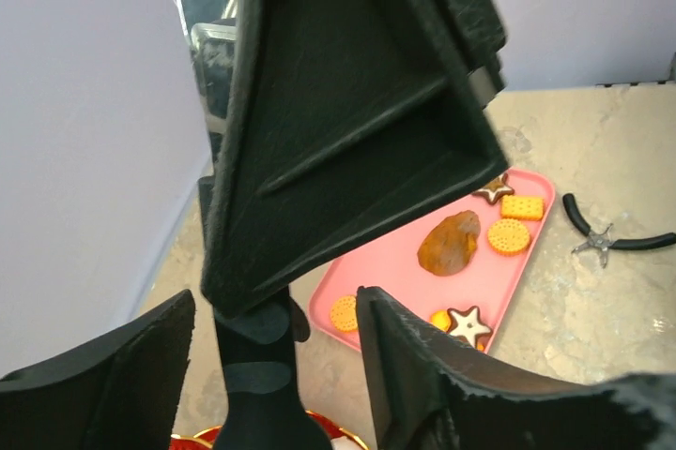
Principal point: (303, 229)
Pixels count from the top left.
Q: Report the vector from the camera to the round yellow biscuit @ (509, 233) as three numbers in millimetres, with axes x right, y down, z forward.
A: (250, 6, 488)
